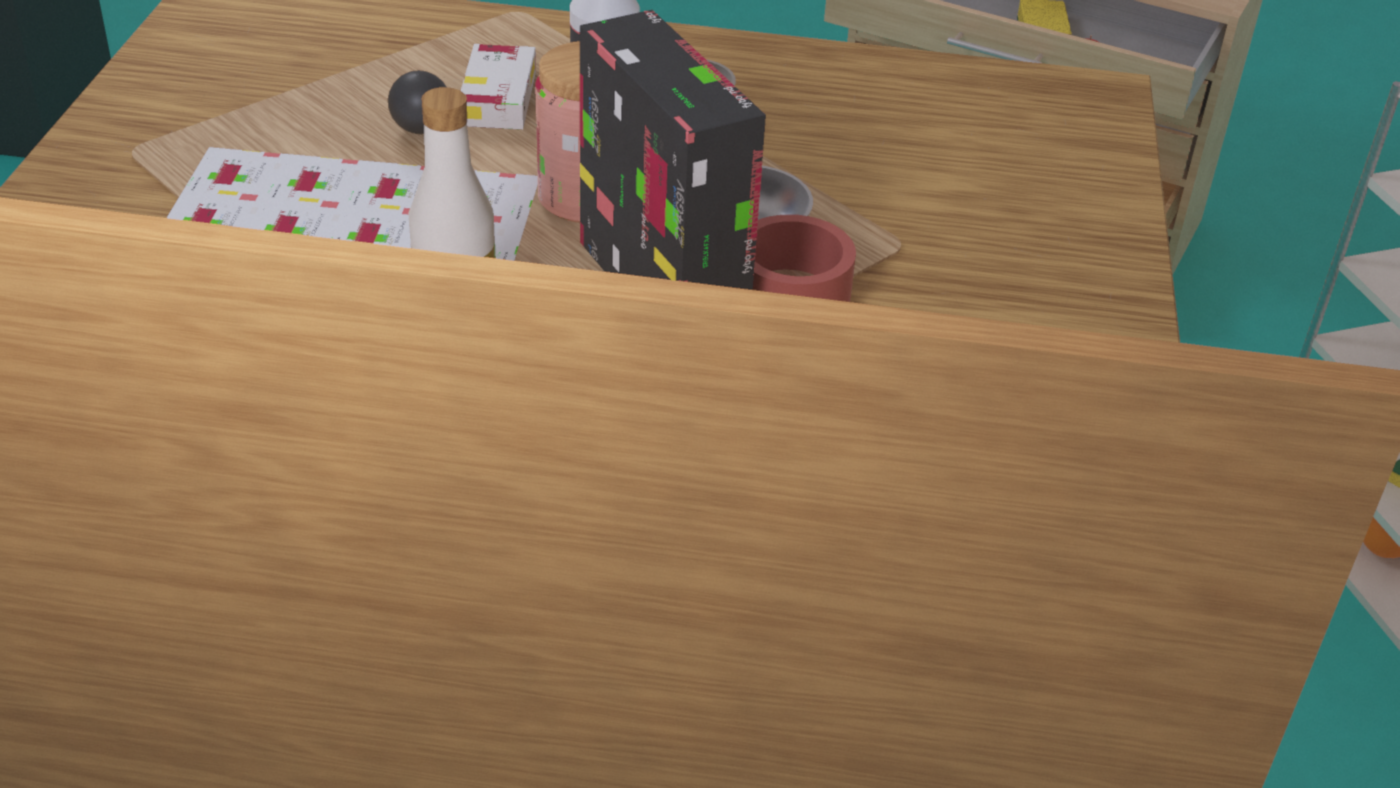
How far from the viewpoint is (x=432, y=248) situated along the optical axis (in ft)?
3.897

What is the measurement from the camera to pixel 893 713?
99.5cm

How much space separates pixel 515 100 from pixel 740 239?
0.377 meters

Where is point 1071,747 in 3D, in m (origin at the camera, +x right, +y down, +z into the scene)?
(0.217, 0.206, 0.990)

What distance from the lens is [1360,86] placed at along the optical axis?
356.3cm

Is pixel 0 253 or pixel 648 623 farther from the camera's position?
pixel 648 623

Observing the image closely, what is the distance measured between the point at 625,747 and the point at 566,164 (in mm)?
543

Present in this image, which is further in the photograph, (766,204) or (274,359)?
(766,204)

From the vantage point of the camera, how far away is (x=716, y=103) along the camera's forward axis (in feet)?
3.971

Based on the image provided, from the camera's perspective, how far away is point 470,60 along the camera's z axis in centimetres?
159.8

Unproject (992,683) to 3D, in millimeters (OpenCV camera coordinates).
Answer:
(166, 165, 966)

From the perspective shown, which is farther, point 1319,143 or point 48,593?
point 1319,143

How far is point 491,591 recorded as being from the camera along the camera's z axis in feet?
3.215

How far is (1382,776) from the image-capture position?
85.39 inches

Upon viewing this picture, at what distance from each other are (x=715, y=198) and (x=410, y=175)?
0.377m

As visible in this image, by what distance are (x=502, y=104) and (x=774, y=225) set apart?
0.318 meters

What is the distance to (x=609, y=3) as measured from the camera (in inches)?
59.57

